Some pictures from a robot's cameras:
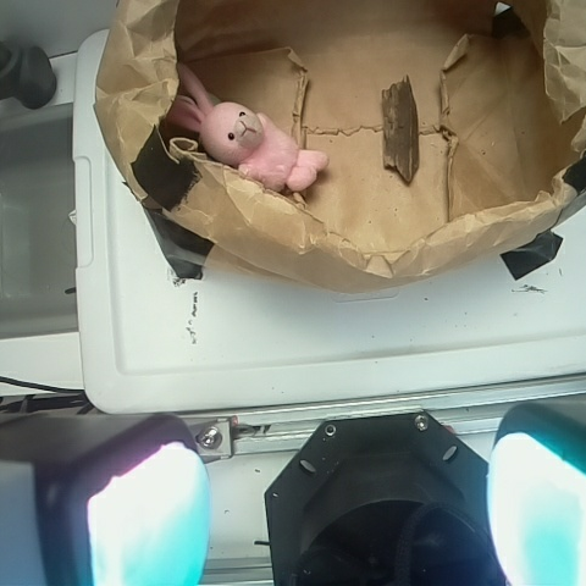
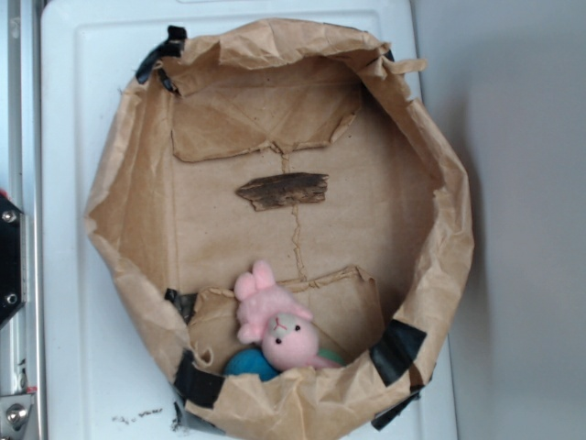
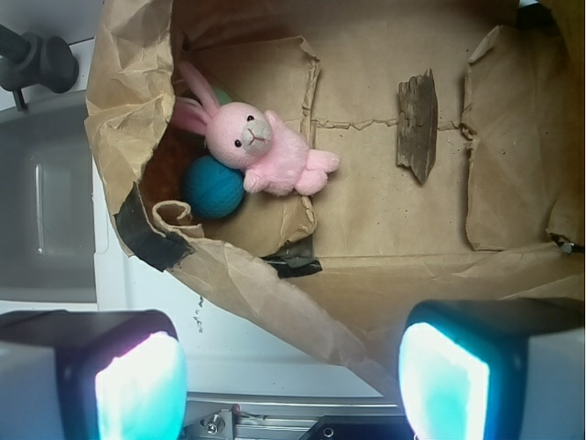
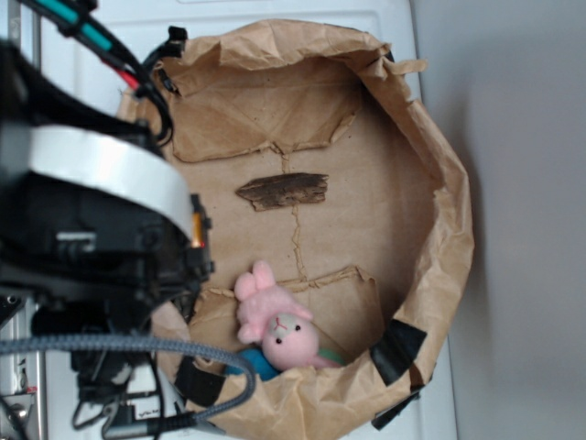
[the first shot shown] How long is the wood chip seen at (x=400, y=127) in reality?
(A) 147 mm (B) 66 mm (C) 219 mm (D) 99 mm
(B) 66 mm
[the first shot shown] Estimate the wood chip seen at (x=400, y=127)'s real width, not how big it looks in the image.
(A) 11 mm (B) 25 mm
(B) 25 mm
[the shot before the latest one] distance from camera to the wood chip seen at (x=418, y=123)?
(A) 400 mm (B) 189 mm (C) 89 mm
(B) 189 mm
